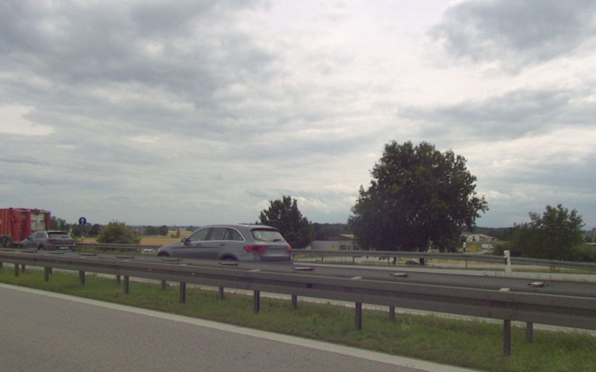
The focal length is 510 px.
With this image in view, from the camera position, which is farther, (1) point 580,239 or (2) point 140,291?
(1) point 580,239

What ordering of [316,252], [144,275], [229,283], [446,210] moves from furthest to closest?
[446,210]
[316,252]
[144,275]
[229,283]

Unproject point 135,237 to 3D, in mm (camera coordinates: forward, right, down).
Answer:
(74655, -23953, 7358)

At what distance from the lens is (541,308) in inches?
202

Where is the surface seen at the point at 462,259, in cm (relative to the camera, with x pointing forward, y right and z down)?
(2567, 830, 360)

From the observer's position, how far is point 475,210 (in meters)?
40.7

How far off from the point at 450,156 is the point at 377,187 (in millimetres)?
6247

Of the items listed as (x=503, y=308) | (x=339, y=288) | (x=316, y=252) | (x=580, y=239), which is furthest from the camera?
(x=580, y=239)

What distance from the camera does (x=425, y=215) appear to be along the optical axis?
36943 mm

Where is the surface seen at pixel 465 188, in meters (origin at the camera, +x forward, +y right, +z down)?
(39.14, 12.82, 0.24)

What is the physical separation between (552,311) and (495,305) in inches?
21.6

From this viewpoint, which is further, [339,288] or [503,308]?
[339,288]

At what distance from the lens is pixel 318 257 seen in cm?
1134

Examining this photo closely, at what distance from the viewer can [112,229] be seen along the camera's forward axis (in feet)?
242

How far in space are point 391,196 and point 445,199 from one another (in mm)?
4257

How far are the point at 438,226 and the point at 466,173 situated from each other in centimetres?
488

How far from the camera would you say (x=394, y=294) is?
6224mm

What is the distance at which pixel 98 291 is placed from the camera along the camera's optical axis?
11441 millimetres

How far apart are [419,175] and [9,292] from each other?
101ft

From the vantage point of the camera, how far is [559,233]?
65557mm

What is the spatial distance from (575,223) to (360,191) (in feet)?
121

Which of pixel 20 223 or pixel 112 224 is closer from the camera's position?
pixel 20 223

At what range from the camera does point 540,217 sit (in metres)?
65.4
